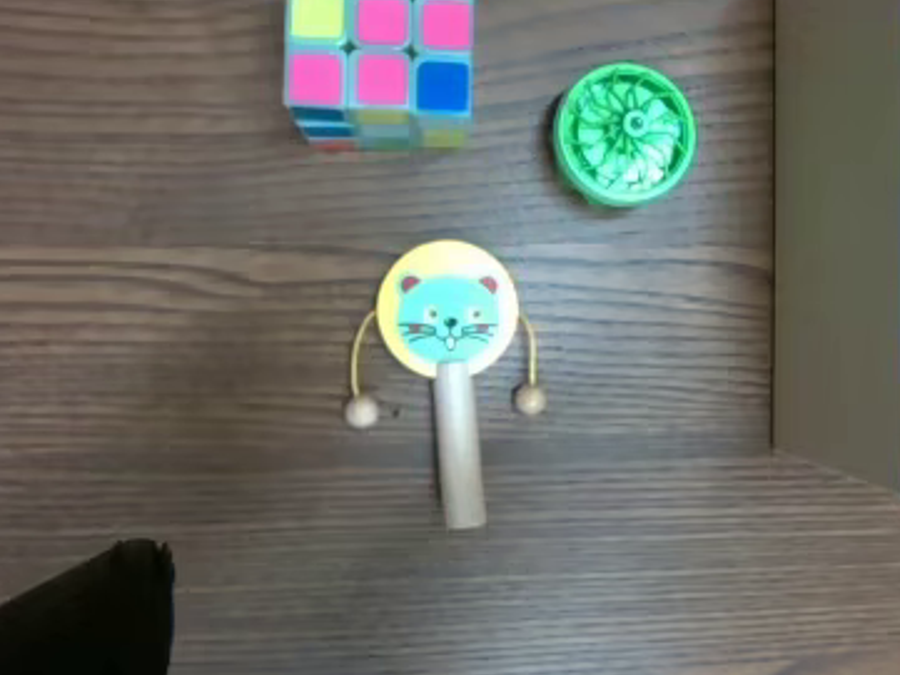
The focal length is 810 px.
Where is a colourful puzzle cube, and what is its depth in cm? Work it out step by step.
Pixel: (377, 93)
Endpoints: (287, 36), (471, 40)
Size in pixels = sqrt((471 - 287)^2 + (40 - 36)^2) = 184 px
True size: about 5.5 cm
Depth = focal length * true size / size in pixels = 810 * 5.5 / 184 = 24.2 cm
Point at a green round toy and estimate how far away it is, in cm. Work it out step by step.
Pixel: (627, 120)
Endpoints: (574, 185), (675, 85)
Size in pixels = sqrt((675 - 574)^2 + (185 - 85)^2) = 142 px
True size: about 5.3 cm
Depth = focal length * true size / size in pixels = 810 * 5.3 / 142 = 30.2 cm
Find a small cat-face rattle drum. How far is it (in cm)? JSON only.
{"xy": [450, 315], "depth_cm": 29.4}
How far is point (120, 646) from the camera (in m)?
0.09
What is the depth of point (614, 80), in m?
0.29
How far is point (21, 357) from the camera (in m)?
0.28
